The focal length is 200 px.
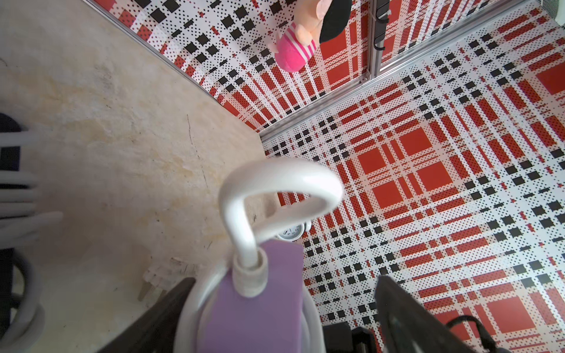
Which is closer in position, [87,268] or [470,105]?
[87,268]

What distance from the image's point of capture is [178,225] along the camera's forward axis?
28.3 centimetres

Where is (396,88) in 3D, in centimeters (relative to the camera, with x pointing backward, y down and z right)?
(-68.9, -28.1, 38.5)

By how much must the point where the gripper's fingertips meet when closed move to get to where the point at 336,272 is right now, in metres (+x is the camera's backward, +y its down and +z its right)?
(-0.568, 0.257, 0.169)

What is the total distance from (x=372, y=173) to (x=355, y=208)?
0.397 ft

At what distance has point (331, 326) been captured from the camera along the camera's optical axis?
7.14 inches

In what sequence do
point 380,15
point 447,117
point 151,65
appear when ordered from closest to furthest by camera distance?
point 151,65 → point 380,15 → point 447,117

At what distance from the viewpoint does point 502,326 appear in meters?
0.504

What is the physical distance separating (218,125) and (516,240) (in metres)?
0.825

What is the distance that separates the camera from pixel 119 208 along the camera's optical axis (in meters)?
0.222

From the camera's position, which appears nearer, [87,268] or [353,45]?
[87,268]

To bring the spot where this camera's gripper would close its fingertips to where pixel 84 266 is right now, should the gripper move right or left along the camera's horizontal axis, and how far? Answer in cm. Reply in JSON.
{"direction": "left", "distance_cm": 18.0}

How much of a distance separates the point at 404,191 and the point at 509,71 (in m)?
0.442

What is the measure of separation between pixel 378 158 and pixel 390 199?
13.2 centimetres

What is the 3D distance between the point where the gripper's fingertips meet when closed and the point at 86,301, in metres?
0.194

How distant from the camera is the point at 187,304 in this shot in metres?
0.067

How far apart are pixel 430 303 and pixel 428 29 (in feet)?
2.506

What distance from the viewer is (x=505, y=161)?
0.554 m

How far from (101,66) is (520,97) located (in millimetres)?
972

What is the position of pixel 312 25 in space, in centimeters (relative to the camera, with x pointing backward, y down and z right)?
(-36.9, -25.9, 5.0)

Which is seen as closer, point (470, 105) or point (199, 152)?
point (199, 152)

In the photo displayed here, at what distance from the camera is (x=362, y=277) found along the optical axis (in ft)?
2.080

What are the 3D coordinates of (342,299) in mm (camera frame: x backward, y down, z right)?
(-644, 379, 185)

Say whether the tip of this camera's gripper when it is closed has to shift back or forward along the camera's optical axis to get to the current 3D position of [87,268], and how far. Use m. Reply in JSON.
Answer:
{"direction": "forward", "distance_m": 0.084}

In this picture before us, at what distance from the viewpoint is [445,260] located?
567 mm

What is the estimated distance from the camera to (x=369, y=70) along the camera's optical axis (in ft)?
2.153

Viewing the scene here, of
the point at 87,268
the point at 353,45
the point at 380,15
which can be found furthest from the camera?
the point at 353,45
